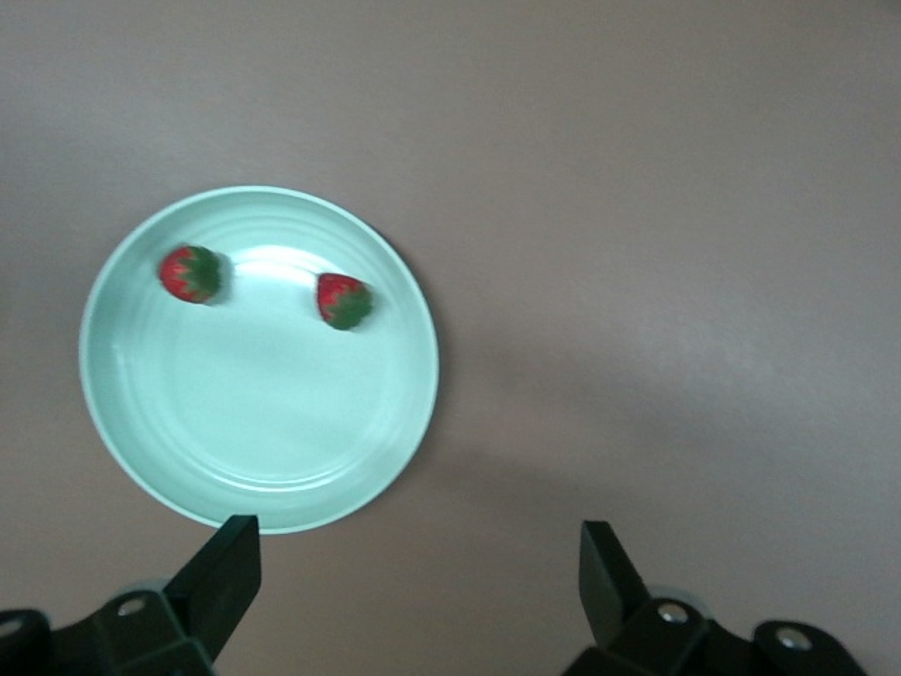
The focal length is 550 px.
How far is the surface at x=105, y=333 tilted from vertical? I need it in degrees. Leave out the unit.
41
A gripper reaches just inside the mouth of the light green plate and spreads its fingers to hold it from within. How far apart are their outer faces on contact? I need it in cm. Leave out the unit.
19
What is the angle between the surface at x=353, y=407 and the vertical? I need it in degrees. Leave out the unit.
86
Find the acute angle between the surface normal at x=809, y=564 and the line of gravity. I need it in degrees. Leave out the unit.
0
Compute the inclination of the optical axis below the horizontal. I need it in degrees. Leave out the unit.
83
